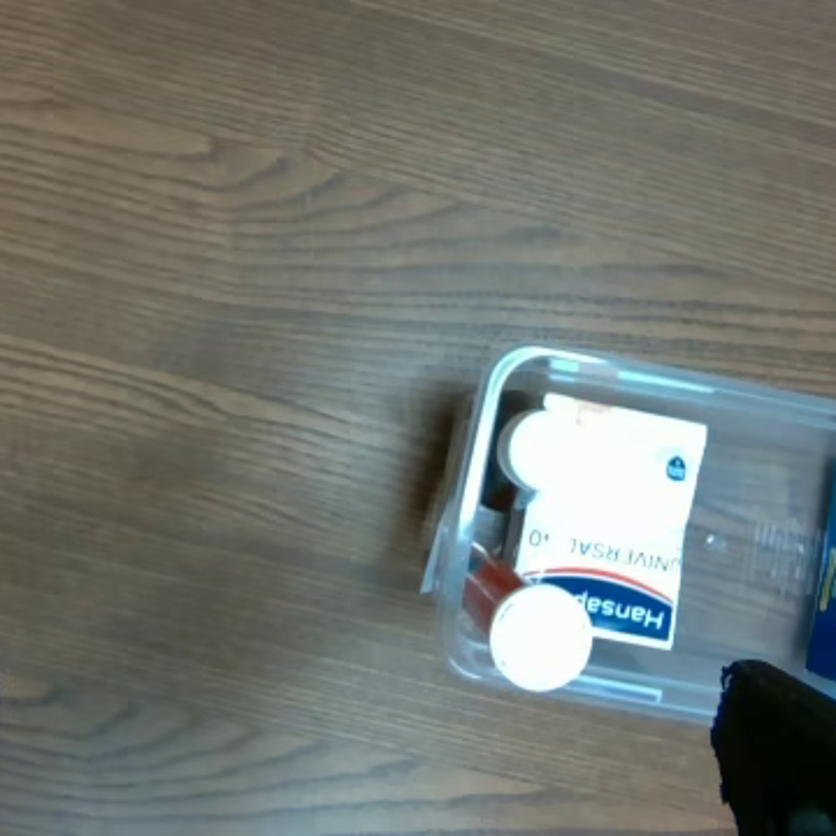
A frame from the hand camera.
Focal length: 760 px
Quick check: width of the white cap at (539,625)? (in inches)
I'd say 1.3 in.
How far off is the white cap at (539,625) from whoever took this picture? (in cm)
The camera is 24.4 cm from the white cap at (539,625).
